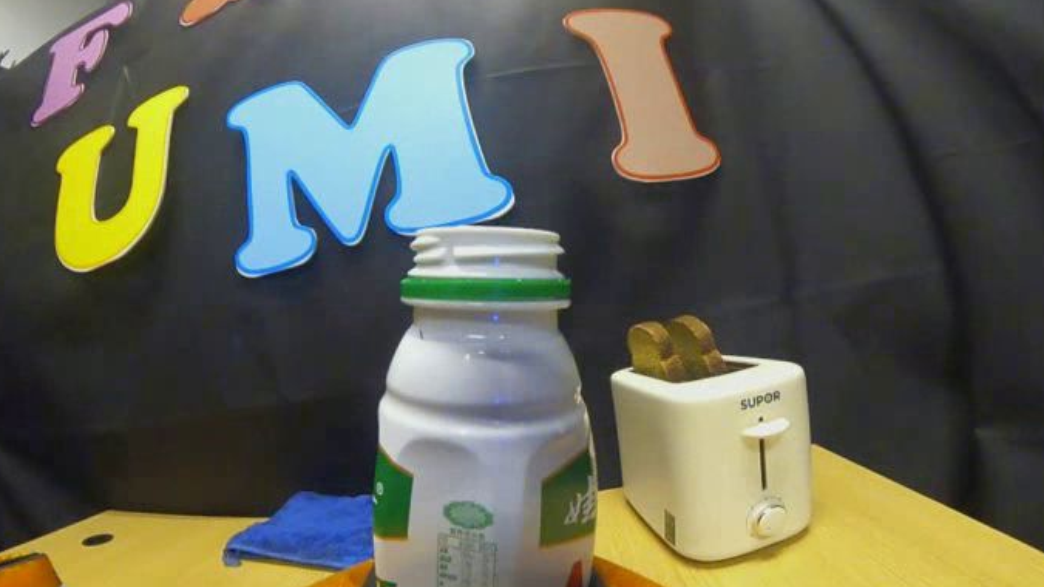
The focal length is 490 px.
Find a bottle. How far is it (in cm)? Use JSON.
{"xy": [484, 485], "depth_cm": 9.1}
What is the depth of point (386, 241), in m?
0.54
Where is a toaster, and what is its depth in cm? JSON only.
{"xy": [717, 428], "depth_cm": 30.3}
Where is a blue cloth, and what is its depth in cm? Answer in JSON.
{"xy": [312, 532], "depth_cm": 47.3}
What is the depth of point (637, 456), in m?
0.43
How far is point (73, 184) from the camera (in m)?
0.58
